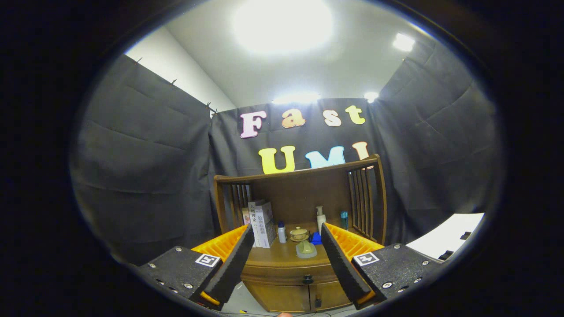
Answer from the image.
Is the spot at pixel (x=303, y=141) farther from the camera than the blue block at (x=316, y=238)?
Yep
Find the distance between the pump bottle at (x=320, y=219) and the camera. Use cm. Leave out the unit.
63
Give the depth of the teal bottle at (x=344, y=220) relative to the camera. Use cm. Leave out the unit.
60
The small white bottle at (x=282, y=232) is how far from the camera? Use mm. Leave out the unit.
600
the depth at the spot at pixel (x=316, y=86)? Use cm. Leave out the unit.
263
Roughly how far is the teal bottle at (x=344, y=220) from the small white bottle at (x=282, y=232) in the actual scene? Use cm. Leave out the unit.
30
